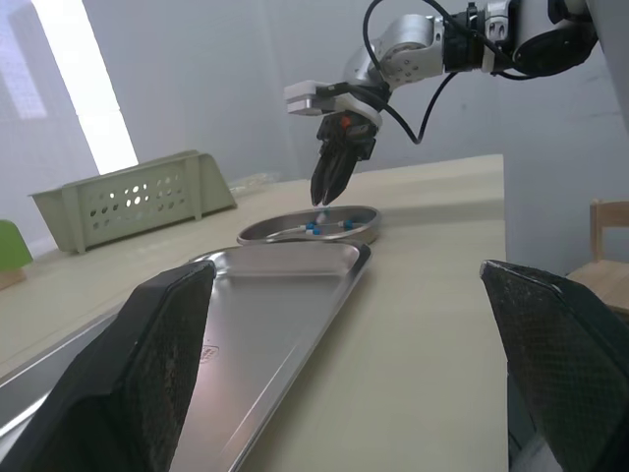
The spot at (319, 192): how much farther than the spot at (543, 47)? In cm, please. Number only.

12.6

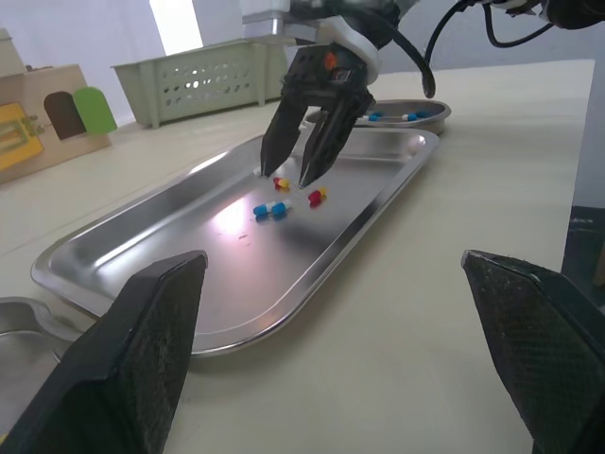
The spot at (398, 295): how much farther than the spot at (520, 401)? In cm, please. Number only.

11.7

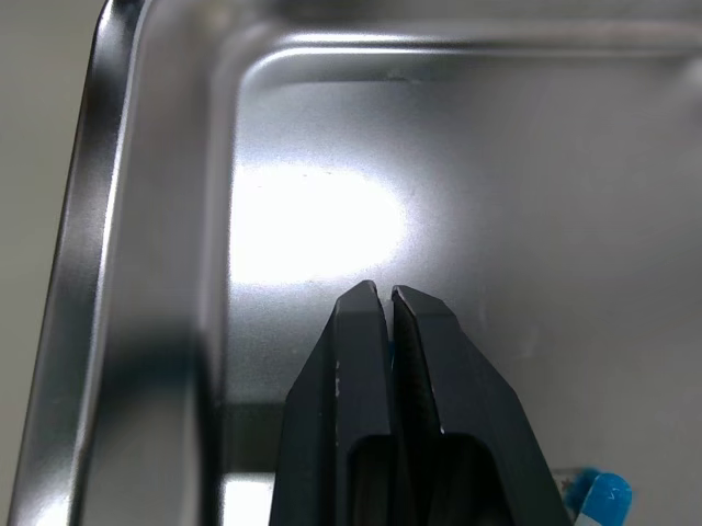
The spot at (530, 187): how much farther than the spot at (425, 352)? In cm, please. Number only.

4.9

